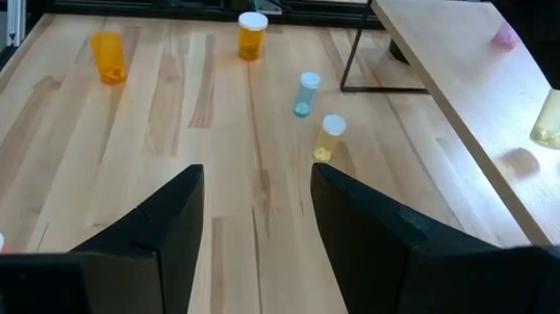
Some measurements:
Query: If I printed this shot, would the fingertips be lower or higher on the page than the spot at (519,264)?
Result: higher
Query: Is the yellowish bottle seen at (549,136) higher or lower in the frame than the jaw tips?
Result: higher
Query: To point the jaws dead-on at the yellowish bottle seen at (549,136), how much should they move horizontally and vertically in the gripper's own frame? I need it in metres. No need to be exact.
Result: right 0.23, down 0.04
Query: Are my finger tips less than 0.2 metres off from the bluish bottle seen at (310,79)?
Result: no
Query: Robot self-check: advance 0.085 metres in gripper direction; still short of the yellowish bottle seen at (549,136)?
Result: yes
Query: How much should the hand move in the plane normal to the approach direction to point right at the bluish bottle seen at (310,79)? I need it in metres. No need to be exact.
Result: right 0.09, down 0.04
